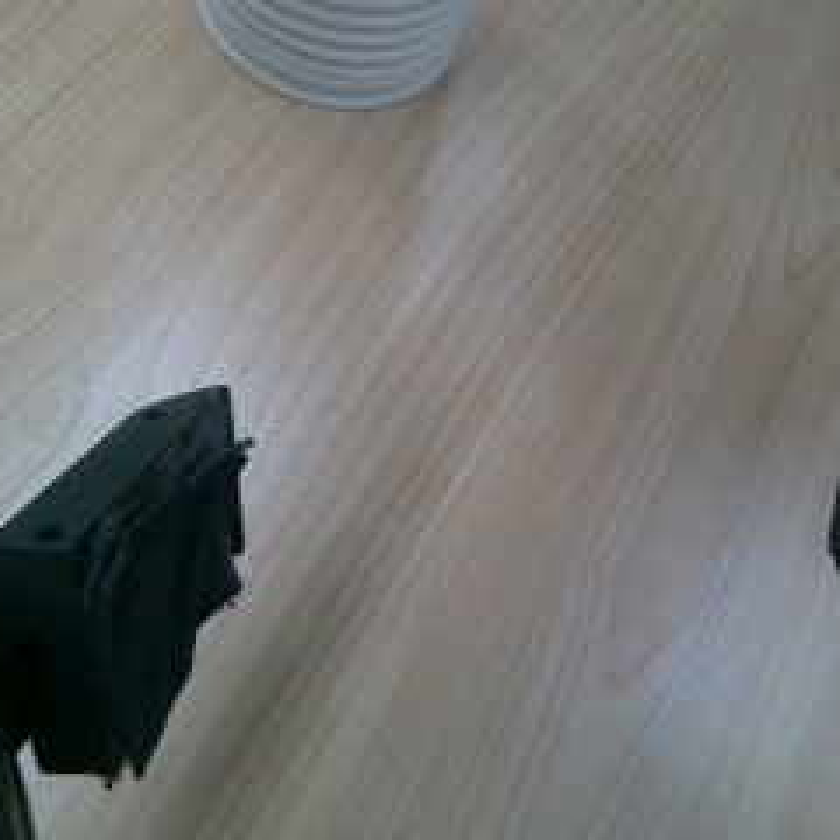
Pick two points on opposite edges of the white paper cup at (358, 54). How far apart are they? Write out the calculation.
Actual size ≈ 5.9 cm
Edge pixels: (225, 54), (453, 54)
Apparent size = 453 - 225 = 228 px
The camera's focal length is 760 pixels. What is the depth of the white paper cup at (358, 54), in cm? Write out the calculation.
Distance from the camera = focal length * actual size / apparent size = 760 * 5.9 / 228 = 19.7 cm
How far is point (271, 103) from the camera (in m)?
0.195
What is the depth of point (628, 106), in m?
0.225
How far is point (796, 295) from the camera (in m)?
0.218
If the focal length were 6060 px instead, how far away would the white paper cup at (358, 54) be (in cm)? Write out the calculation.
Distance from the camera = focal length * actual size / apparent size = 6060 * 5.9 / 228 = 156.8 cm
